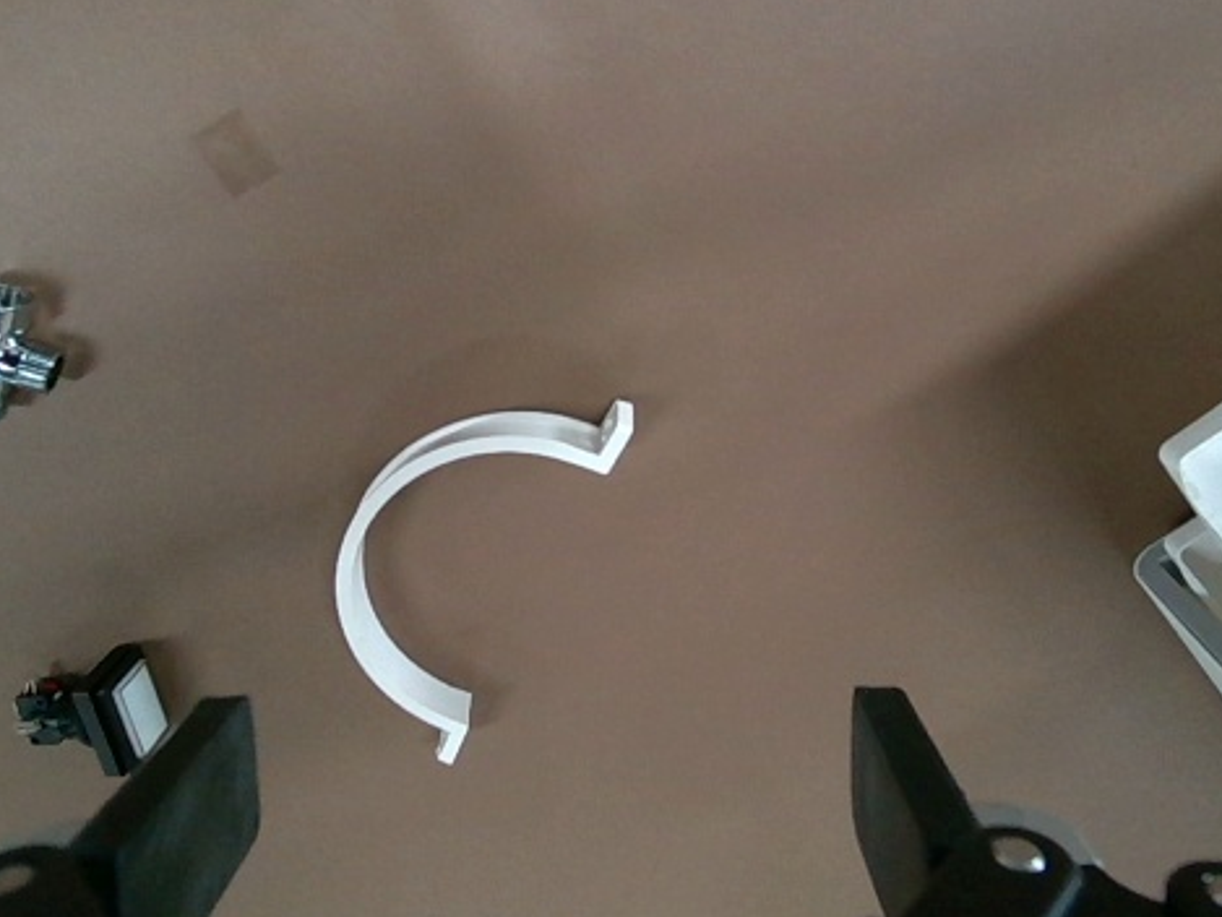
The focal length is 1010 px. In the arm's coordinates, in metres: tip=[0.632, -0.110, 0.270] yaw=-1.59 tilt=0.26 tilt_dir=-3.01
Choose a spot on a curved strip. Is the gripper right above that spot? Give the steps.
Curved strip: at (590, 446)
Spot straight below the gripper: (568, 253)
Offset right in the picture: about 0.006 m
Offset up in the picture: about -0.084 m
Picture right, in the arm's axes = (cos(yaw), sin(yaw)) = (cos(-1.59), sin(-1.59)) = (-0.019, -1.000)
Picture up, in the arm's axes = (-sin(yaw), cos(yaw)) = (1.000, -0.019)
Move = offset right * picture right + offset up * picture up = 0.006 * (-0.019, -1.000) + (-0.084) * (1.000, -0.019) = (-0.084, -0.004) m
Goal = tip + move = (0.632, -0.110) + (-0.084, -0.004) = (0.548, -0.114) m
Distance to move = sqrt((-0.084)^2 + (-0.004)^2) = 0.084 m
Lined up (within 0.02 m)? 0.084 >= 0.02, so no
